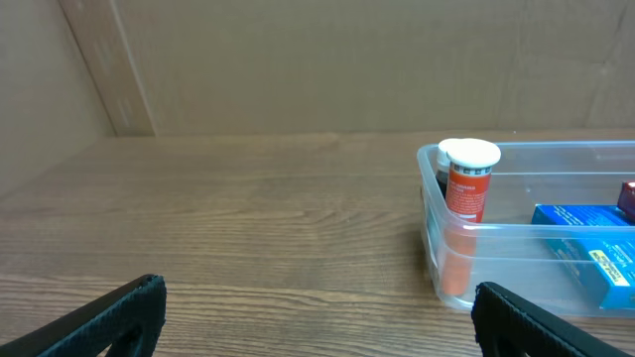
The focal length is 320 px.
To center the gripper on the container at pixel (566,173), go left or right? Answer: right
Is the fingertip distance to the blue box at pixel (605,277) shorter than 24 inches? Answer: Yes.
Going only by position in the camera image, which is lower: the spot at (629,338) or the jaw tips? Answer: The spot at (629,338).
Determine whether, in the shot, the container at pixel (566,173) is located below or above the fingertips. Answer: Above.
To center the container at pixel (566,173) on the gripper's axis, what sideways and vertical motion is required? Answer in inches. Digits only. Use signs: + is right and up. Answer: [9.8, -2.5]
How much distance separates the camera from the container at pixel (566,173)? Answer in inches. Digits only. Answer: 12.7
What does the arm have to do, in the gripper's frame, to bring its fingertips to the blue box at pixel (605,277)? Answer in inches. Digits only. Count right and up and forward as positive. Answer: [8.6, -4.0, 4.6]
